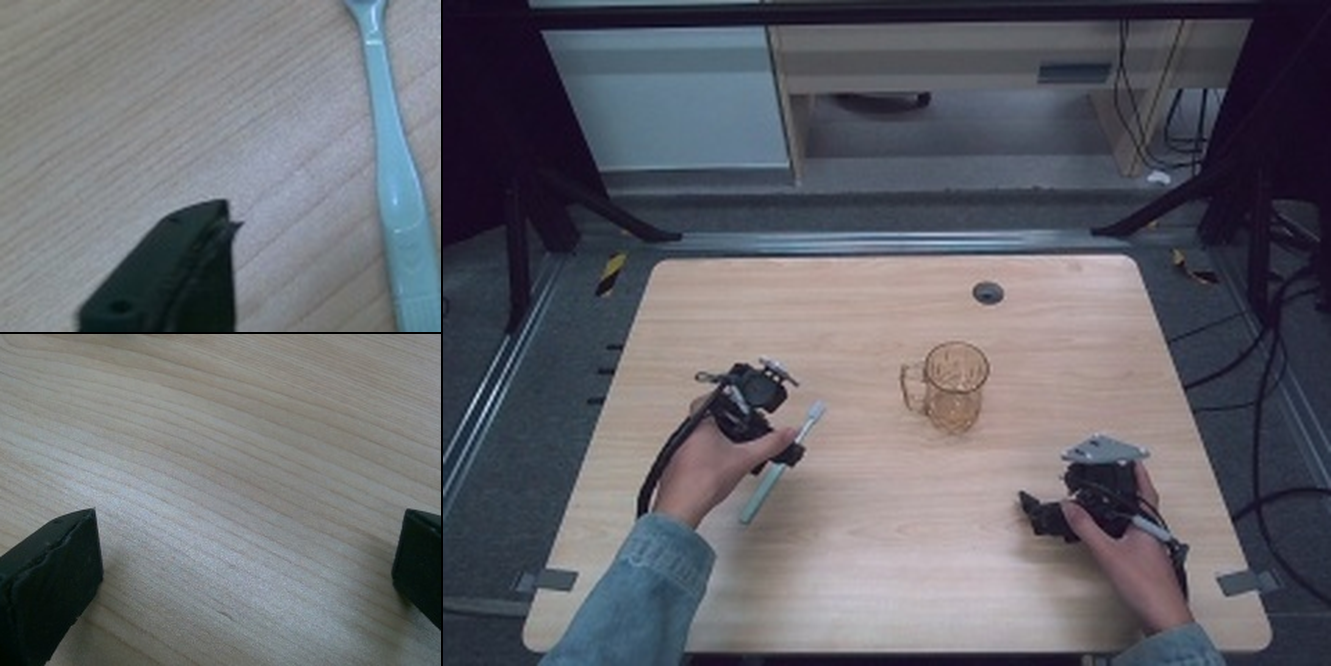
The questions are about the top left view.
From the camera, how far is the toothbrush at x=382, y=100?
0.152 m
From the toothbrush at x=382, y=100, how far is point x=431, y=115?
0.013 m
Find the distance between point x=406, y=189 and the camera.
0.146 m
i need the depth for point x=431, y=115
0.149 m
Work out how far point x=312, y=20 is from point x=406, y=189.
0.052 m
